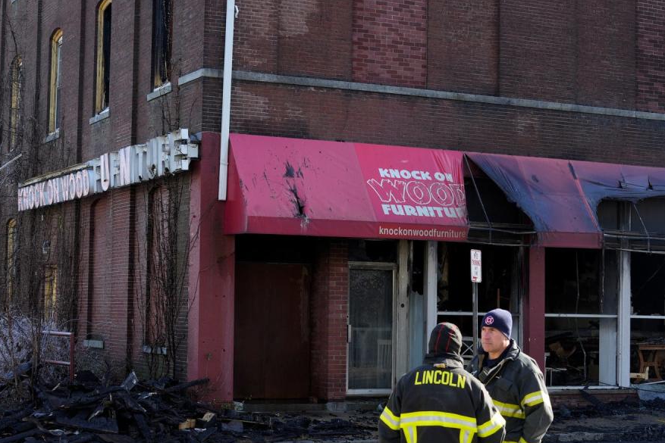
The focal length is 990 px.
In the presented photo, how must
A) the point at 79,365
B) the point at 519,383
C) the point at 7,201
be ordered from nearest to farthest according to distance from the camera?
1. the point at 519,383
2. the point at 79,365
3. the point at 7,201

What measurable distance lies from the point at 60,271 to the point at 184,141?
22.6 ft

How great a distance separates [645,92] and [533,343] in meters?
5.38

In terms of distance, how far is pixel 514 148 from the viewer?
685 inches

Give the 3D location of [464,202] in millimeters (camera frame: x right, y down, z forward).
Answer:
(2137, -307, 15989)

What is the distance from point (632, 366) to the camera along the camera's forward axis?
18.2m

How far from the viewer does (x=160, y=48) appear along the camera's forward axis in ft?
57.4

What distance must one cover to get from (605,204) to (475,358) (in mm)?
11053

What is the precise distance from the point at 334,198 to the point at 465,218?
230 cm

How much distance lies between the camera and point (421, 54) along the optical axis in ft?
55.7

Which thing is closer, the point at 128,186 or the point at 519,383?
the point at 519,383

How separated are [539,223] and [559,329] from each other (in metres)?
2.81

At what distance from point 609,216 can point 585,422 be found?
12.7ft

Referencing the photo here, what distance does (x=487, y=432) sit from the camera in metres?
5.91

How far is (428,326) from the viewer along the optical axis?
16.7m

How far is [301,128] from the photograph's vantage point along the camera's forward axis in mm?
15882

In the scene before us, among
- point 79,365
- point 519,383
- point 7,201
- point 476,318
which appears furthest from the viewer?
point 7,201

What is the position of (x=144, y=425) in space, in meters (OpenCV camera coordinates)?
(-2.42, 2.63, 12.64)

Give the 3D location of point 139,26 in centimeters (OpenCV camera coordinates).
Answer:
(-357, -360, 1818)

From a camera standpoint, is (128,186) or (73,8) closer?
(128,186)

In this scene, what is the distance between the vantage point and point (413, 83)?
16.9m

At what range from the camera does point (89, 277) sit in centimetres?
1988

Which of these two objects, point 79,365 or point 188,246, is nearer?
point 188,246
